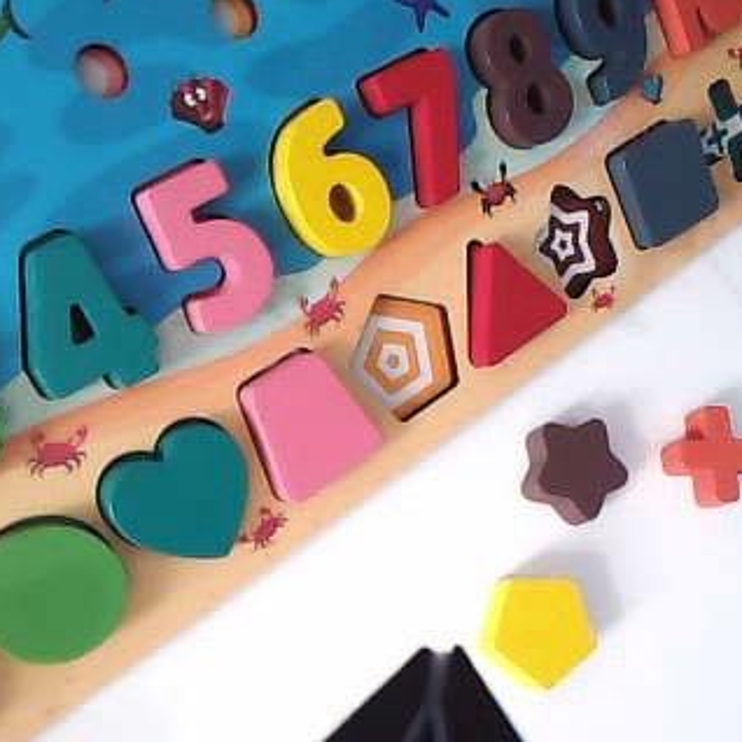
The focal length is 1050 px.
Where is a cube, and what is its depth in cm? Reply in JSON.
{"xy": [675, 185], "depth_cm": 35.4}
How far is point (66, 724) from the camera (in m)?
0.27
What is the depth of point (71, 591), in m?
0.26
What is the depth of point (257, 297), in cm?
27.4
